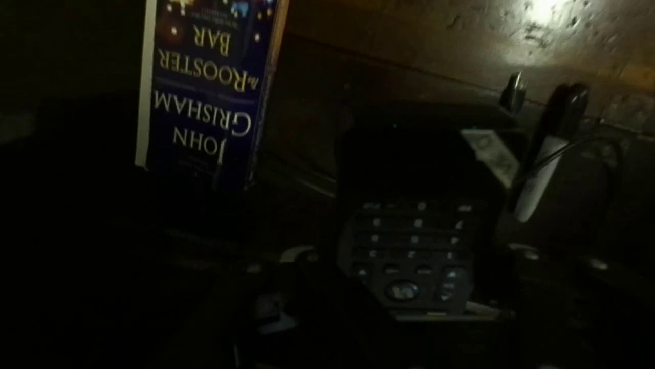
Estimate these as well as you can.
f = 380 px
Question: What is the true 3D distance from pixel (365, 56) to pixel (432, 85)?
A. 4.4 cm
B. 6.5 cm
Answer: B

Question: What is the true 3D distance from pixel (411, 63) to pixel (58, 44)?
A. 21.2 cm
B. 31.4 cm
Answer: B

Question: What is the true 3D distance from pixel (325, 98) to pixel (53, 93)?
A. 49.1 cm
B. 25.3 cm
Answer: B

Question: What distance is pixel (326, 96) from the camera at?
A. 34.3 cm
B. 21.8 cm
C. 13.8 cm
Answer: A

